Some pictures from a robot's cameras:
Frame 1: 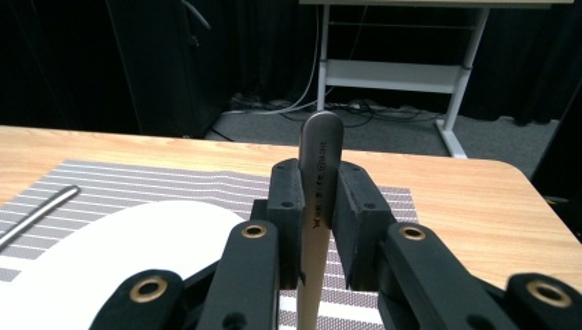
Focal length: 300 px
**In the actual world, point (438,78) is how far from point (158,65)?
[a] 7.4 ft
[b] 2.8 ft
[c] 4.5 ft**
c

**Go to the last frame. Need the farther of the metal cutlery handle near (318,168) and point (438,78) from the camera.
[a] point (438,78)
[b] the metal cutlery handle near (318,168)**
a

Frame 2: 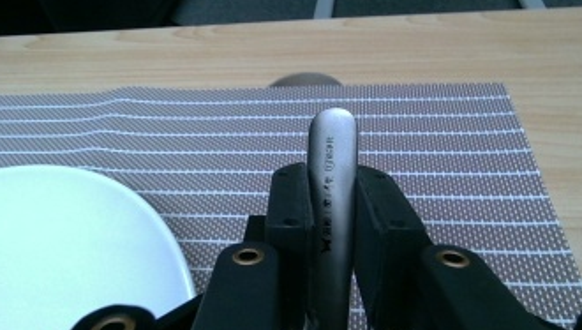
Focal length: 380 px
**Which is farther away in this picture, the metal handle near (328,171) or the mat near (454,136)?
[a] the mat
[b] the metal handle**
a

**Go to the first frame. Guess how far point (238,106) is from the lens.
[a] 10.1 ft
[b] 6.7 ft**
b

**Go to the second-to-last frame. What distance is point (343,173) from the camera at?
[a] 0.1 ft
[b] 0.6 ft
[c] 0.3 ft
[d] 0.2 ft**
c

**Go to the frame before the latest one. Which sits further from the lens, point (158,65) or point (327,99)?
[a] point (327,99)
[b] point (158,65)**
a

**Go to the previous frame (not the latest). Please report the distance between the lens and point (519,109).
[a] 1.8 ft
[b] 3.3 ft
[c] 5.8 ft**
c

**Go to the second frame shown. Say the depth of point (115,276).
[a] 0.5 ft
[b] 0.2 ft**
a

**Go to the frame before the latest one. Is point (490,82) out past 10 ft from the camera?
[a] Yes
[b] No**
b

